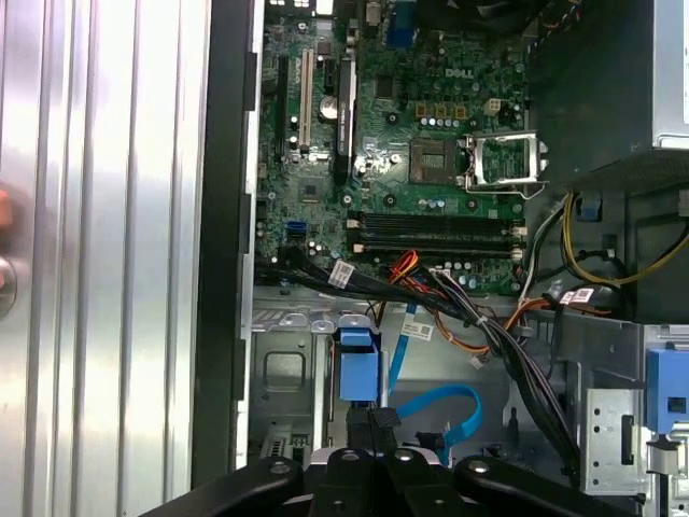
Operator: Tell me how far into the scene the surface at <604, 257> sits, measured from the camera.
[1] 40.5 cm
[2] 24.8 cm
Robot: 1
Operator: how far away is the surface at <604, 257> from the surface at <76, 207>
[1] 49.2 cm
[2] 30.8 cm
Robot: 1
Operator: Given 50 cm, is the surface at <29, 439> nearer the camera than that?
[1] No
[2] Yes
Robot: 2
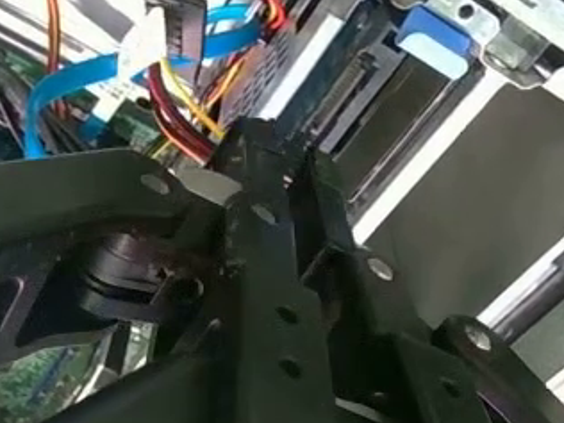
Operator: Tell me how far into the scene the surface at <466, 150> sits, measured from the camera.
[1] 6.3 cm
[2] 13.6 cm
[3] 29.1 cm
[4] 62.4 cm
Robot: 3
Operator: how far away is the surface at <47, 298> from the surface at <466, 150>
[1] 41.3 cm
[2] 77.4 cm
[3] 11.8 cm
[4] 22.1 cm
Robot: 4
Operator: Given 50 cm, is the surface at <100, 113> nearer the camera than that?
[1] Yes
[2] No
Robot: 1
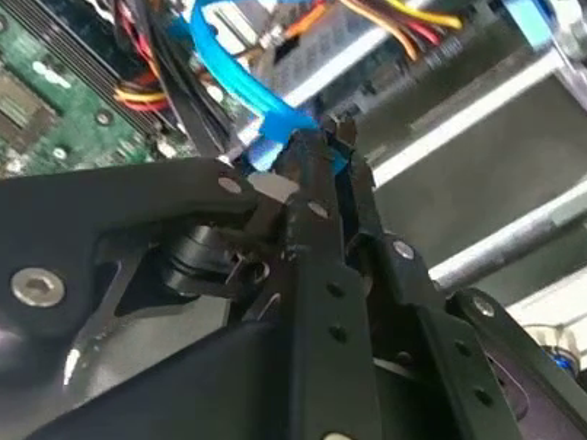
Operator: Tell me how far into the scene the surface at <450, 175> sits, measured from the camera.
[1] 52.8 cm
[2] 28.0 cm
Robot: 2
Operator: how far away is the surface at <509, 434> from the surface at <450, 175>
[1] 34.3 cm
[2] 21.2 cm
[3] 55.4 cm
Robot: 2
Operator: Given 8 cm, is the surface at <431, 31> nearer the camera than that?
[1] Yes
[2] No
Robot: 2
